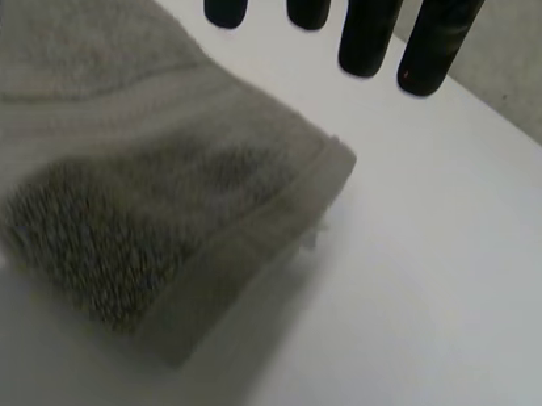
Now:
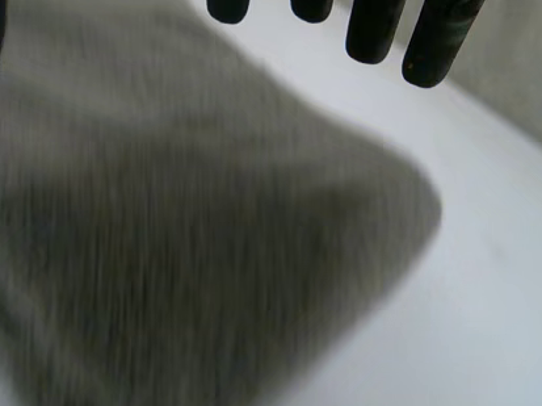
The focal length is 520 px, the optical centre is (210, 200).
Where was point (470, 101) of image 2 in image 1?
out of view
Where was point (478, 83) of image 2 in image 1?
out of view
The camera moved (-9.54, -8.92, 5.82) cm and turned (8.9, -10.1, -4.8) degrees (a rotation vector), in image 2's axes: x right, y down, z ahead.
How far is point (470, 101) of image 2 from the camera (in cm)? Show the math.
In image 1: out of view, so can't triangulate
Depth: about 61.1 cm
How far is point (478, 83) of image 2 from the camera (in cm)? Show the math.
In image 1: out of view, so can't triangulate
Depth: about 62.1 cm
